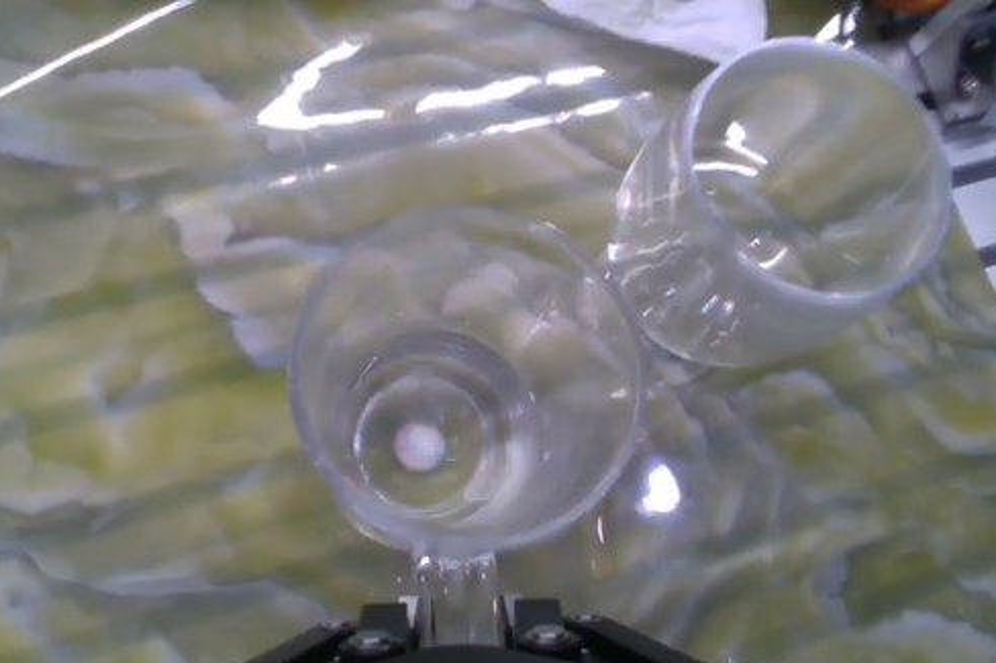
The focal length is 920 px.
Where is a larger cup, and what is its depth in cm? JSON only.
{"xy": [786, 194], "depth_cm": 34.0}
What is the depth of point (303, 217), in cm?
36.8
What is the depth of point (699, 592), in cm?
35.5
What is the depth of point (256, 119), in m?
0.38
